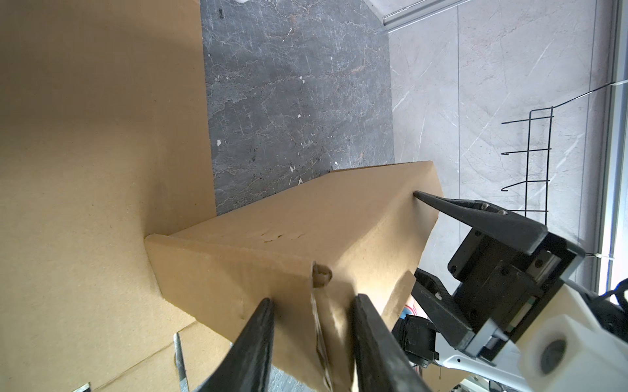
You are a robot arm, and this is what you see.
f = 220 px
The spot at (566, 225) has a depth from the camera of 57.3 cm.
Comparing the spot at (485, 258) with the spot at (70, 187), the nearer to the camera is the spot at (70, 187).
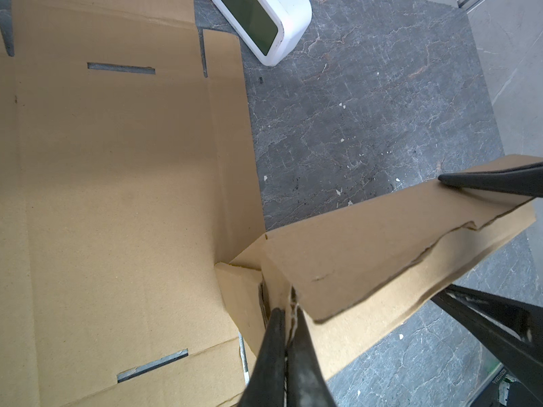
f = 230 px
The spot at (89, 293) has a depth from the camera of 21.6 cm.
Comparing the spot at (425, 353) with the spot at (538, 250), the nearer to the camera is the spot at (425, 353).
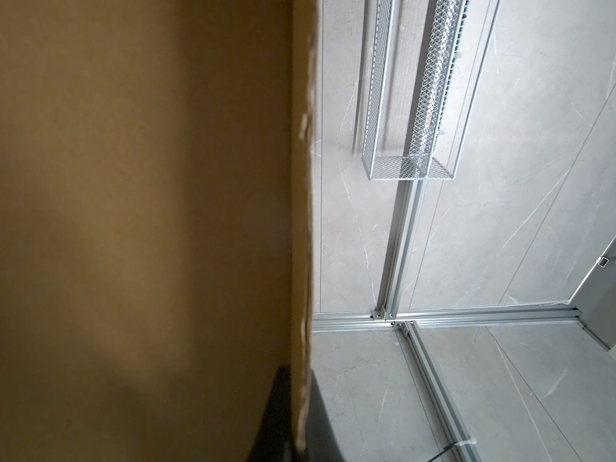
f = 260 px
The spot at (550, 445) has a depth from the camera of 53.3 cm.
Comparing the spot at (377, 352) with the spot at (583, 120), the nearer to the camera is the spot at (583, 120).
